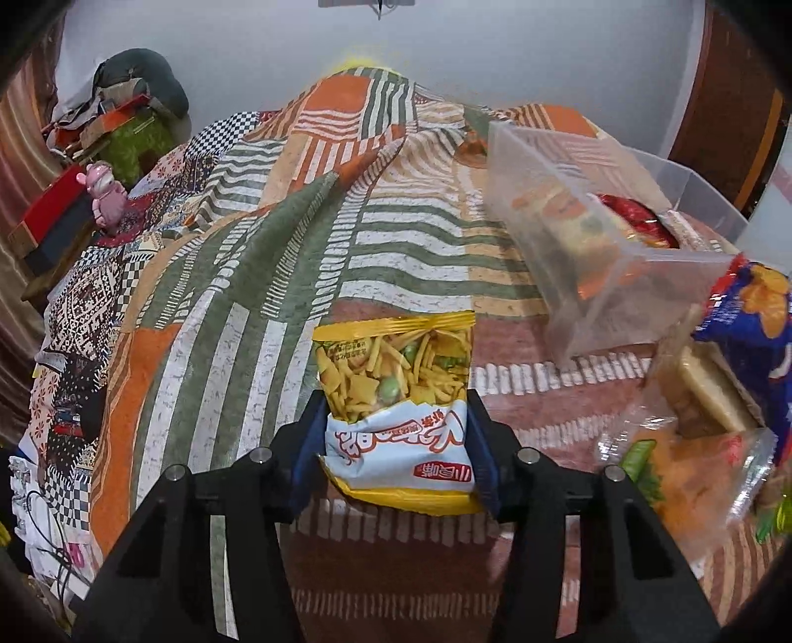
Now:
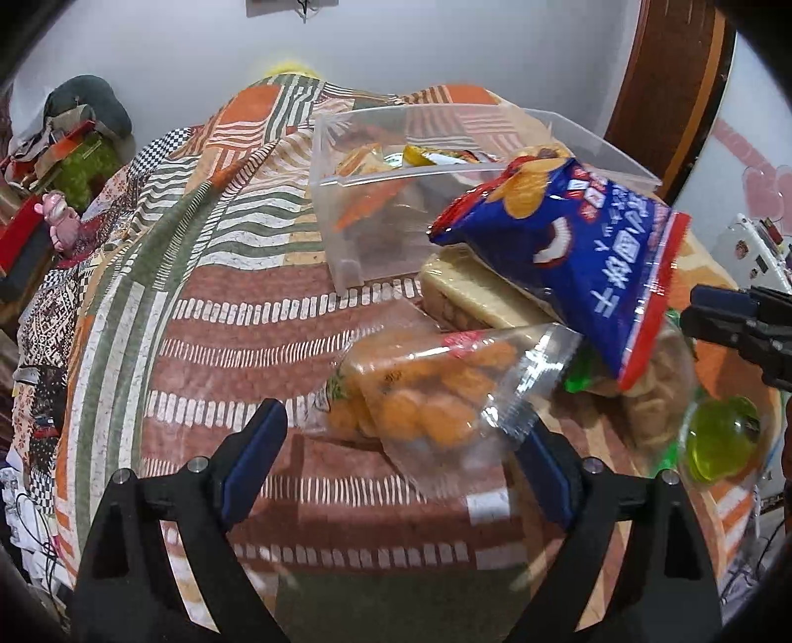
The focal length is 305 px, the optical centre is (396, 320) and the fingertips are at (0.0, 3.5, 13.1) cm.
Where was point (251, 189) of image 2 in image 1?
[386, 194]
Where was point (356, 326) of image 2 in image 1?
[591, 412]
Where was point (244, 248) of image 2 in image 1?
[410, 280]
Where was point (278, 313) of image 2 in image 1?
[484, 384]
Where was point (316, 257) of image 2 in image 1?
[512, 308]
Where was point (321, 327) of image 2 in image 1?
[547, 409]
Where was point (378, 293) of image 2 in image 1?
[599, 369]
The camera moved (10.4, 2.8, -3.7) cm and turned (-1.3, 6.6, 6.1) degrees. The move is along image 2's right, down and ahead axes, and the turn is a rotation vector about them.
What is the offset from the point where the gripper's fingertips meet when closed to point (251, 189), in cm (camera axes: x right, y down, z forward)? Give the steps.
Match in image 1: (386, 194)
Lens distortion: too large to triangulate
Estimated depth ≈ 26.9 cm
Right of the camera ≈ -15.0 cm
Down from the camera ≈ -13.5 cm
Offset = (right, down, depth) - fingertips = (-15.0, -13.5, 26.9) - (0.0, 3.5, 13.1) = (-15.0, -17.0, 13.8) cm
Between the fingers? no
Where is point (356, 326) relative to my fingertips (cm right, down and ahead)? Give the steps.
Match in image 1: (591, 412)
Lens distortion: too large to triangulate
Estimated depth ≈ 16.8 cm
Right of the camera = (x - centre x) · depth / focal length = (356 - 396) · 16.8 / 305 = -2.2 cm
Down from the camera = (y - centre y) · depth / focal length = (326 - 320) · 16.8 / 305 = 0.3 cm
Offset = (right, down, depth) - fingertips = (-2.2, 0.3, 16.8) - (0.0, 3.5, 13.1) = (-2.2, -3.2, 3.7) cm
Between the fingers? no
